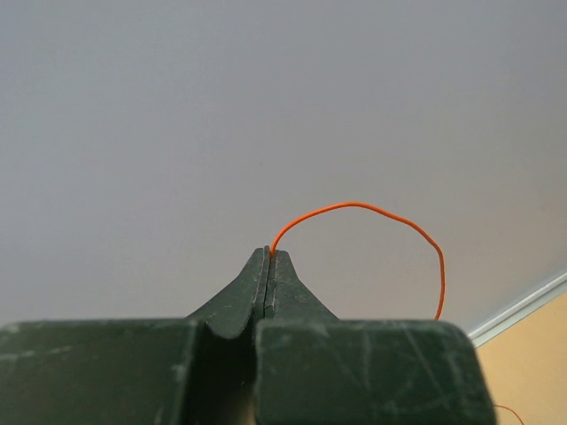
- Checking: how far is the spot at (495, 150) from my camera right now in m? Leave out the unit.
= 0.538
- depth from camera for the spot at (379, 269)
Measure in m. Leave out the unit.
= 0.567
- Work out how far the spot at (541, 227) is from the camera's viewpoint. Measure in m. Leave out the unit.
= 0.616
